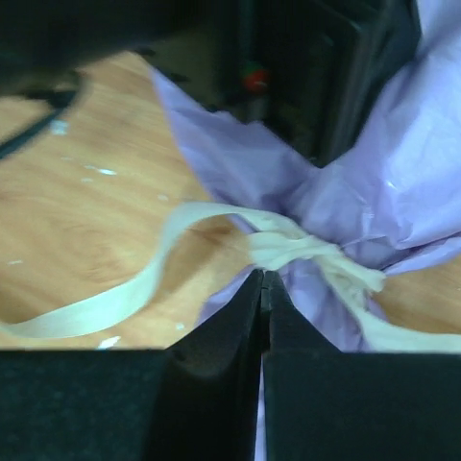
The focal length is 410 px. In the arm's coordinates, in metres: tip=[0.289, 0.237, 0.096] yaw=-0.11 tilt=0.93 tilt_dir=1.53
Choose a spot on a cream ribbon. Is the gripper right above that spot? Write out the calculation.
Cream ribbon: pixel (303, 252)
Where the gripper would land: (285, 272)
Offset right in the picture ≈ 0.011 m
Offset up in the picture ≈ 0.011 m
Picture right, in the arm's axes = (cos(yaw), sin(yaw)) = (cos(-0.11), sin(-0.11)) = (0.994, -0.110)
Picture up, in the arm's axes = (-sin(yaw), cos(yaw)) = (0.110, 0.994)
Move = offset right × picture right + offset up × picture up = 0.011 × (0.994, -0.110) + 0.011 × (0.110, 0.994) = (0.012, 0.010) m
New position = tip + move = (0.289, 0.237) + (0.012, 0.010) = (0.301, 0.247) m
Distance to move = √(0.012² + 0.010²) = 0.016 m
Lined up (within 0.02 m)? 0.016 < 0.02, so yes
